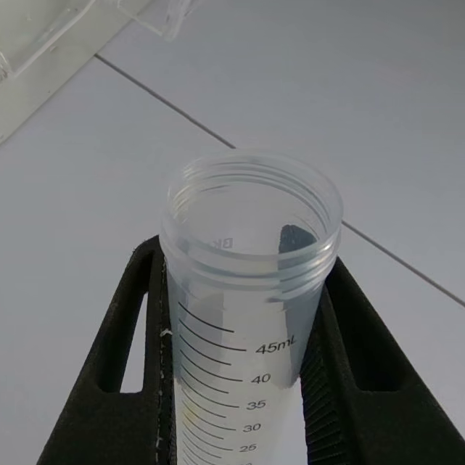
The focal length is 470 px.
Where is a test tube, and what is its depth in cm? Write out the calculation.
Position in the image: (229, 356)
Edge pixels: (169, 307), (312, 321)
Span in pixels = √((312 − 169)² + (321 − 307)²) = 144 px
Real span ≈ 4.3 cm
Distance = focal length × real span / span in pixels = 470 × 4.3 / 144 = 14.0 cm
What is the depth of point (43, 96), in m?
0.37
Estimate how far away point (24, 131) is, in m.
0.36
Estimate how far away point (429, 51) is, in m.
0.54
